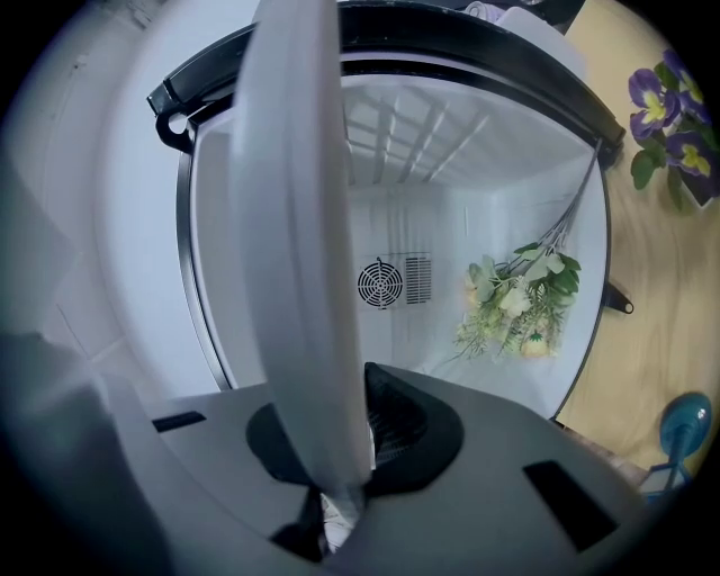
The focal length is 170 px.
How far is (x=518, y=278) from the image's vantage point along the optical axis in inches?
7.34

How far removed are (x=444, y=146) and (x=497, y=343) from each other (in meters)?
0.285

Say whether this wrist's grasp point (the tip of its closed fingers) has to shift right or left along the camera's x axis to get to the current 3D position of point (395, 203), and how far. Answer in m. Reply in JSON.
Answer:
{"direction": "right", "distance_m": 0.069}

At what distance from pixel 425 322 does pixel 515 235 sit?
28.0 centimetres

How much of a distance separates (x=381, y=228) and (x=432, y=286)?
0.149 metres

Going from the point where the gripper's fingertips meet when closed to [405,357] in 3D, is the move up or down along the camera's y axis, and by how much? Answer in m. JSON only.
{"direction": "down", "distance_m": 0.109}

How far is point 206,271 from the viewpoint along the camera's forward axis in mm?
104

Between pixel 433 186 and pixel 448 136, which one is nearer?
pixel 448 136

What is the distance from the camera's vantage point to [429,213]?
0.961 ft

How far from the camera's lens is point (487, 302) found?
21.7 centimetres

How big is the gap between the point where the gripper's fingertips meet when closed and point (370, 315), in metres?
0.213

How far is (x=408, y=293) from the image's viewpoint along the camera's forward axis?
32.0cm

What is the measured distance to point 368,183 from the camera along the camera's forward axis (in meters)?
0.260

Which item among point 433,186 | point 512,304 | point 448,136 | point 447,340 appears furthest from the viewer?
point 447,340

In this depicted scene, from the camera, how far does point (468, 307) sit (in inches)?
13.08

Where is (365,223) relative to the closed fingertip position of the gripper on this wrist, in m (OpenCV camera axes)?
(0.014, -0.157, 0.178)

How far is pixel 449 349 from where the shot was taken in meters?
0.352

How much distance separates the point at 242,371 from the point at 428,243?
1.095 ft

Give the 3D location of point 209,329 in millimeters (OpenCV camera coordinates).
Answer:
(-117, 35, 105)

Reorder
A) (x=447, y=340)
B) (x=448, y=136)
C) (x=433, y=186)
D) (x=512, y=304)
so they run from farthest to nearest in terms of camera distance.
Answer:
1. (x=447, y=340)
2. (x=433, y=186)
3. (x=512, y=304)
4. (x=448, y=136)

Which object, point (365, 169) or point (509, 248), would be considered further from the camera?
point (509, 248)

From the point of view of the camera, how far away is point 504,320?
209 millimetres

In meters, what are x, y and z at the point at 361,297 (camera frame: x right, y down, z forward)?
(0.002, 0.025, 0.309)

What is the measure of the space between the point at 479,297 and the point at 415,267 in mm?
128

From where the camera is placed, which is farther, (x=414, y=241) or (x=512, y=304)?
(x=414, y=241)

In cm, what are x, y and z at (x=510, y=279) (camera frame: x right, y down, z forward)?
(21.8, -0.6, 20.3)

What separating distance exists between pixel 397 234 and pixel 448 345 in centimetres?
27.1
